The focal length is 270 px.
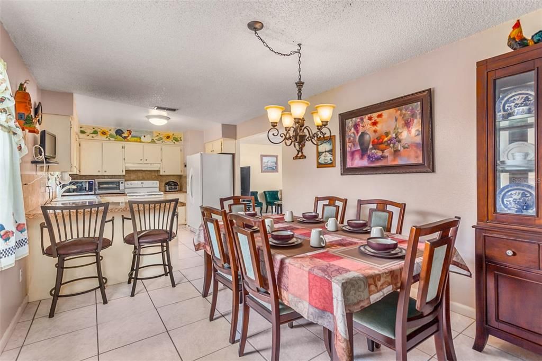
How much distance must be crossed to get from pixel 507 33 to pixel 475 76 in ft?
1.10

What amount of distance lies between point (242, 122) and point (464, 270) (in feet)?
14.6

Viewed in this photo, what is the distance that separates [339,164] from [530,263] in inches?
80.2

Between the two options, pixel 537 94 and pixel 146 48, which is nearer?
pixel 537 94

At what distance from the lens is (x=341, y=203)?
338 cm

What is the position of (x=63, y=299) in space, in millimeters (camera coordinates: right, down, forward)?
(-2071, 1184, 2645)

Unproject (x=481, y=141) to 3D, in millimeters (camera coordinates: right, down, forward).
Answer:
(1433, -265, 1807)

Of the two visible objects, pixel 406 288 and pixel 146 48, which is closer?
pixel 406 288

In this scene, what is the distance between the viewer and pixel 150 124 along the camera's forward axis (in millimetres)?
5668

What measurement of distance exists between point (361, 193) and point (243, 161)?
533 centimetres

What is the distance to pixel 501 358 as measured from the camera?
1.72 metres

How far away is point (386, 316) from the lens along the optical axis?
1399 mm

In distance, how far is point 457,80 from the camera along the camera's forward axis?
2.29 meters

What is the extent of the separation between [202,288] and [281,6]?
8.95 ft

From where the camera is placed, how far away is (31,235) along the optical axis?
261 centimetres

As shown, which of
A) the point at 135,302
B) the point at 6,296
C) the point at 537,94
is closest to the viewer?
the point at 537,94

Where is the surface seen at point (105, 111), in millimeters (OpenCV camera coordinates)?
(-2874, -1191, 4609)

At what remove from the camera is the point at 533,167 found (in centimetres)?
164

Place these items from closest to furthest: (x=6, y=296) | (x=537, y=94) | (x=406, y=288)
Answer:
(x=406, y=288), (x=537, y=94), (x=6, y=296)

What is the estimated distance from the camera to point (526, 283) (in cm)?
161

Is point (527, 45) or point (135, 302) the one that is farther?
point (135, 302)

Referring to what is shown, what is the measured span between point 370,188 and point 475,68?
1.42 metres

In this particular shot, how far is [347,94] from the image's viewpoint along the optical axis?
10.6ft
